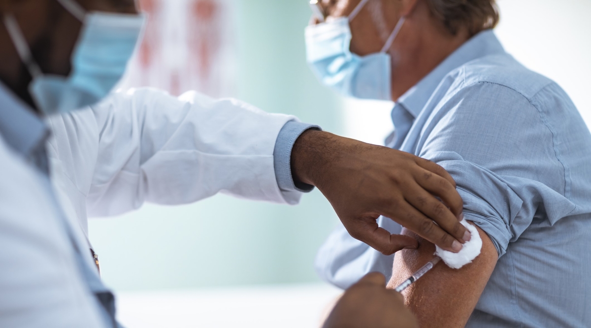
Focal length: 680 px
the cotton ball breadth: 5.4 cm
